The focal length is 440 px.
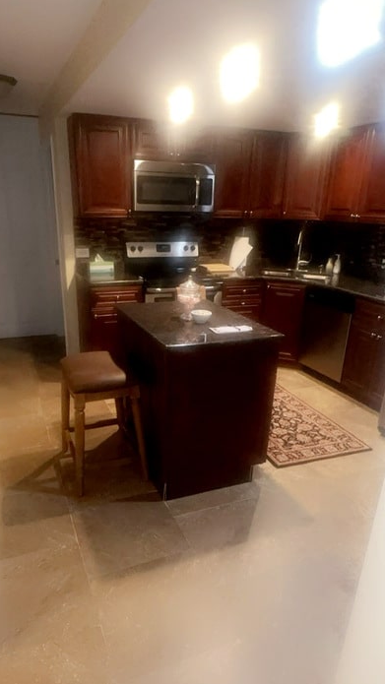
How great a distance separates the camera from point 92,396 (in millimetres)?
2310

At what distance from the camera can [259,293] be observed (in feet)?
14.4

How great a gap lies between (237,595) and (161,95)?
10.1 feet

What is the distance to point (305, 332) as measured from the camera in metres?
4.32

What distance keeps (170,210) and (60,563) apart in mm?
3130

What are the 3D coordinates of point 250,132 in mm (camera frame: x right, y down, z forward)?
(539, -1938, 4371)

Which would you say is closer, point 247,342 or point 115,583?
point 115,583

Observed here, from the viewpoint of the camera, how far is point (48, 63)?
2.98 metres

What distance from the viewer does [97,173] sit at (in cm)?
385

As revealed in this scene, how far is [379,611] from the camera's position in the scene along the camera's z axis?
2.84 ft

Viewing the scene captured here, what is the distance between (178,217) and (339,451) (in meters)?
2.79

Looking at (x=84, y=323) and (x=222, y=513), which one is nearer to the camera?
(x=222, y=513)

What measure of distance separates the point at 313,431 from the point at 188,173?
2503 millimetres

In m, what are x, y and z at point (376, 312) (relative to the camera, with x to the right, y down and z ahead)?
(1.43, -0.21, 3.49)

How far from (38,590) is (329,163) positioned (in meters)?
4.16

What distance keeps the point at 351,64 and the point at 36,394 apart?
3.11 meters

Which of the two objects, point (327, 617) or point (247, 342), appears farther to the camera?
point (247, 342)

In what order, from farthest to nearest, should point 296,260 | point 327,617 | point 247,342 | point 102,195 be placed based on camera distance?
point 296,260 → point 102,195 → point 247,342 → point 327,617

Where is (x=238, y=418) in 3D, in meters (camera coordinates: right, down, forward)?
(0.25, 0.44, 2.39)

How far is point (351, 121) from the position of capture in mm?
3888

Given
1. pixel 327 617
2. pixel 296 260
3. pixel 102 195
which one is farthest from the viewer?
pixel 296 260

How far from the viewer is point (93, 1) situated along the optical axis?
213 centimetres

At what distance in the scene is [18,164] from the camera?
474cm
